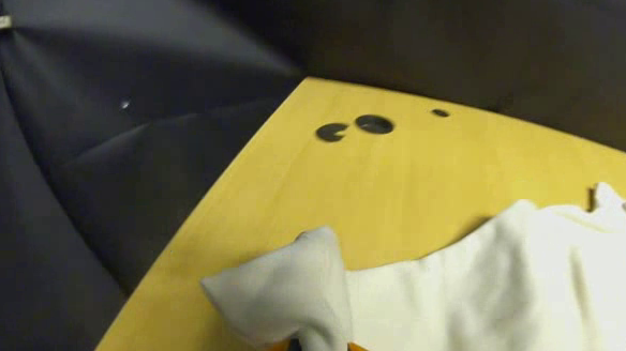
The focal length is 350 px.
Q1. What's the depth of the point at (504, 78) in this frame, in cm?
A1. The point at (504, 78) sits about 47 cm away.

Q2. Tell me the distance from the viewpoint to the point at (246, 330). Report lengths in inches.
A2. Maybe 6 in.

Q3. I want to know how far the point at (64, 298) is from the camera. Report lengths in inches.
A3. 16 in or so.

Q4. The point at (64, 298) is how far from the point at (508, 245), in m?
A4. Just about 0.62 m.

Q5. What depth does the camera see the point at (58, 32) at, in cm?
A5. Somewhere near 37 cm.

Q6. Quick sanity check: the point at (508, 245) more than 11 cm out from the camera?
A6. Yes

